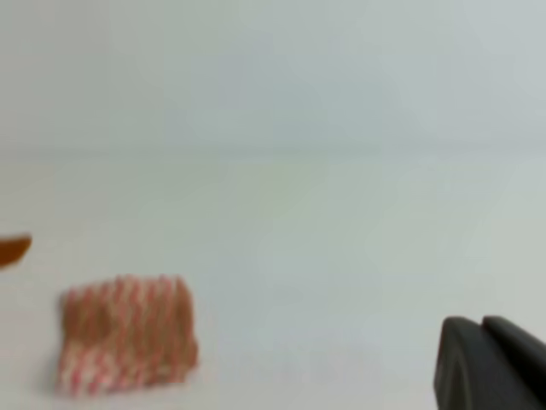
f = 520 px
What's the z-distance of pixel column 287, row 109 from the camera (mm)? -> 596mm
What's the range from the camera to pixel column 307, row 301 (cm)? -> 43.2cm
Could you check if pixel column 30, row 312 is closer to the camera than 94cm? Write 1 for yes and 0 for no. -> 1
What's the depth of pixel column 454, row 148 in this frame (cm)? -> 60.9cm
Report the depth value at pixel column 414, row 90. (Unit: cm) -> 58.6cm
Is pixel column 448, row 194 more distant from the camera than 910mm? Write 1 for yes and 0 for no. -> 0
